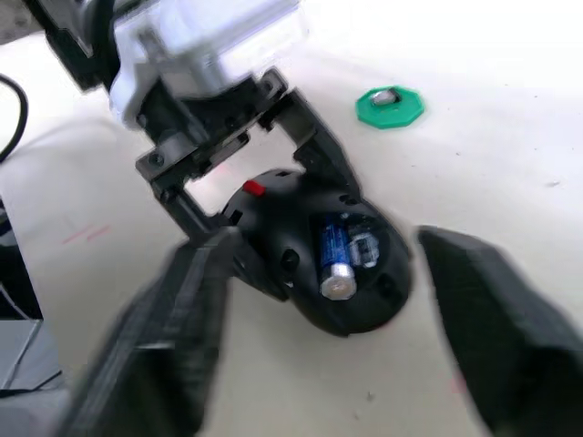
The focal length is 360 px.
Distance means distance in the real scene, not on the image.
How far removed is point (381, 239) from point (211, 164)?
3.37 inches

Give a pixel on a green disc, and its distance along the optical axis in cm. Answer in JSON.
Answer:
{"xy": [389, 106], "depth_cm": 24.9}

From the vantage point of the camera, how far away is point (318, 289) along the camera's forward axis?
148 millimetres

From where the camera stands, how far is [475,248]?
0.255ft

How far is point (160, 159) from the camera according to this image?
0.480ft

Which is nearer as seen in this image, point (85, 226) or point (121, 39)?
point (121, 39)

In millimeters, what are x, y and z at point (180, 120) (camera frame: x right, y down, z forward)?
(-43, -37, 141)

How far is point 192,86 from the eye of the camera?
9.6cm

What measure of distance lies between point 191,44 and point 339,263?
0.096m

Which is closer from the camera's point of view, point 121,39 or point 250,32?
point 250,32

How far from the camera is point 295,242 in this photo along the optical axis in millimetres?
159

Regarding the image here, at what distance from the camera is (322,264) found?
15.0 centimetres

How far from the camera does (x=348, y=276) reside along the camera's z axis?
0.142 m

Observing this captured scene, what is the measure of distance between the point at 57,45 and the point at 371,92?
0.199 m

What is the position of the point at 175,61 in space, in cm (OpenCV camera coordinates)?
(-3.0, -3.9, 9.2)

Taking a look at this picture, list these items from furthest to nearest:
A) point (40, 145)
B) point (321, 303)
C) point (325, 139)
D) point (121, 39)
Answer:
point (40, 145)
point (325, 139)
point (321, 303)
point (121, 39)

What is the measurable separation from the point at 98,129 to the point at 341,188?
9.76 inches

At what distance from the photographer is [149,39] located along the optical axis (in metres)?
0.100
